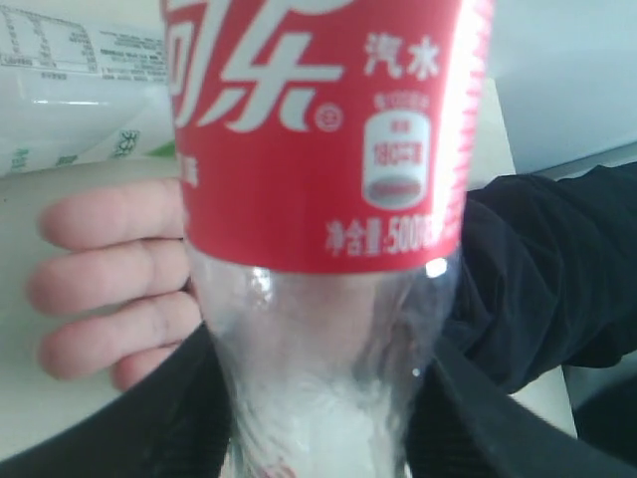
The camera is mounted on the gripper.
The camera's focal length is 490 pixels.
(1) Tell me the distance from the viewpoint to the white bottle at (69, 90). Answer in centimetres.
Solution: 15.9 cm
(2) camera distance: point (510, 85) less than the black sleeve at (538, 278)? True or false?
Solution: false
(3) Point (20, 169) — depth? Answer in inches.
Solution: 6.5 in
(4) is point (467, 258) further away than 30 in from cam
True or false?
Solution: false
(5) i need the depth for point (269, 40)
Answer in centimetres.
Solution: 6.1 cm
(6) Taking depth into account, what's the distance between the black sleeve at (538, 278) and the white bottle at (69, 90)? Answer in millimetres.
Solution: 273 mm
